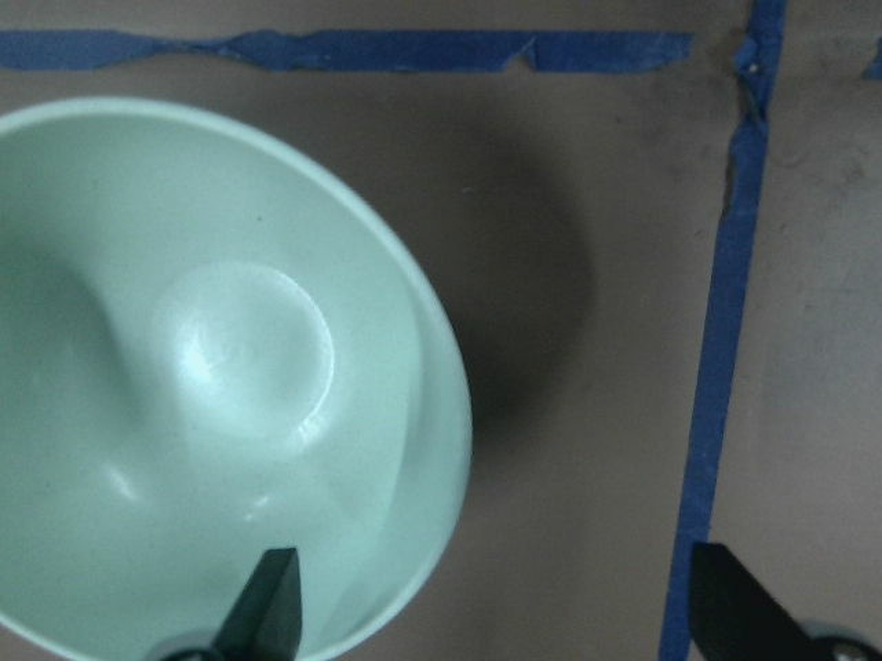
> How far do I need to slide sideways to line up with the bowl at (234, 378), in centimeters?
I'd say 7 cm to the left.
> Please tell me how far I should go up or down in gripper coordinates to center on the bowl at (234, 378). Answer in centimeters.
You'd move 4 cm up.
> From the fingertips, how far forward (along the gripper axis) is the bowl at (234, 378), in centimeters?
3 cm more.
